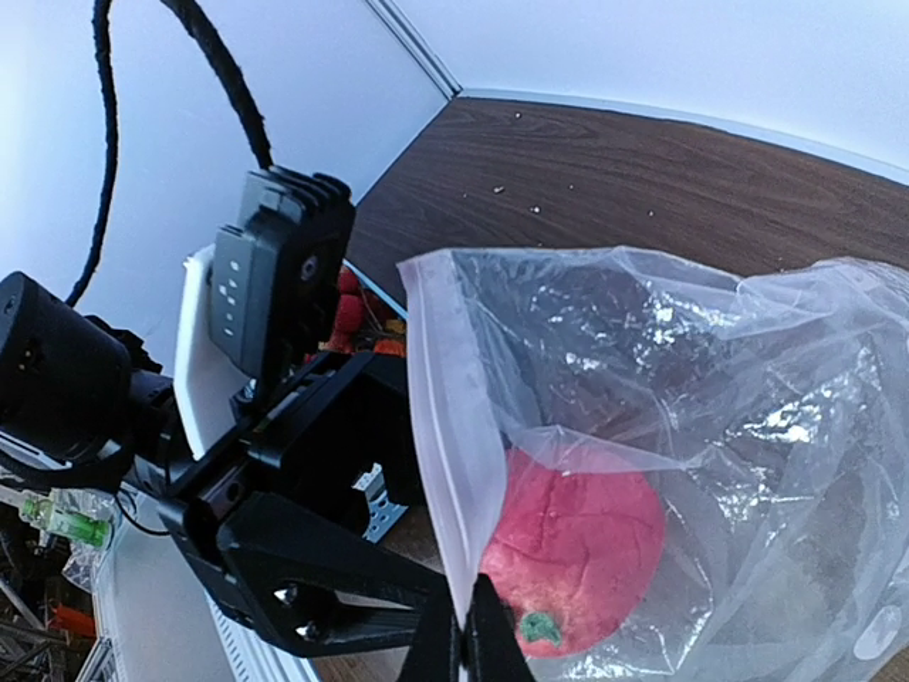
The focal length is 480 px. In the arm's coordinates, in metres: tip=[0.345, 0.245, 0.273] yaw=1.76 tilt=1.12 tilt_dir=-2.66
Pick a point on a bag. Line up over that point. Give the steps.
Bag: pixel (749, 397)
Spot straight below the gripper: (654, 609)
Error right in the image ≈ 0.085 m
Error up in the image ≈ 0.124 m
Image right, in the arm's axes = (cos(yaw), sin(yaw)) = (cos(1.76), sin(1.76)) = (-0.188, 0.982)
Image up, in the arm's axes = (-sin(yaw), cos(yaw)) = (-0.982, -0.188)
Move = error right × image right + error up × image up = 0.085 × (-0.188, 0.982) + 0.124 × (-0.982, -0.188) = (-0.138, 0.060) m
Target = tip + move = (0.345, 0.245) + (-0.138, 0.060) = (0.207, 0.305) m
Length of the move = √((-0.138)² + 0.060²) = 0.150 m
Lined up to begin with (within 0.02 m)? 0.150 ≥ 0.02, so no
